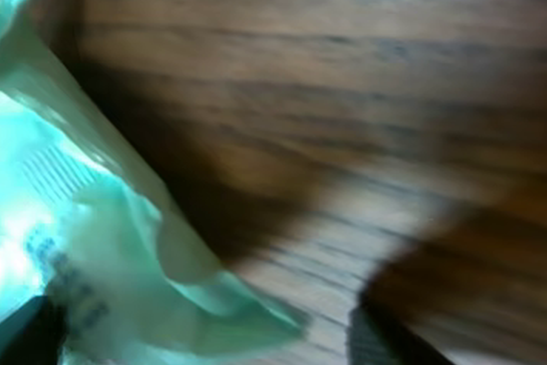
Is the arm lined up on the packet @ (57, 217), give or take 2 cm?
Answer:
nope
